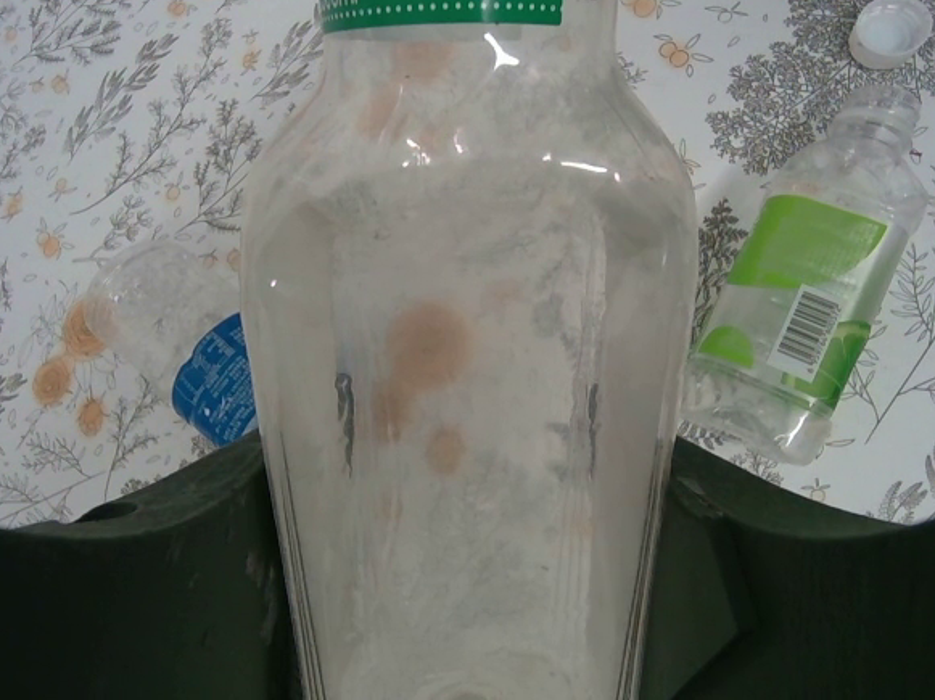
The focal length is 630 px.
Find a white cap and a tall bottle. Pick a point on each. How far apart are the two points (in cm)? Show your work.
White cap: pixel (893, 24), depth: about 29.8 cm
Tall bottle: pixel (786, 333), depth: about 23.7 cm
Gap in the image plane: about 16.8 cm
Depth gap = 29.8 - 23.7 = 6.1 cm
Distance = sqrt(gap in the image plane^2 + depth gap^2) = sqrt(16.8^2 + 6.1^2) = 17.9 cm
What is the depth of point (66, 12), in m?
0.442
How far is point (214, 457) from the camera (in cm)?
9.8
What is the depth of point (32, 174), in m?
0.422
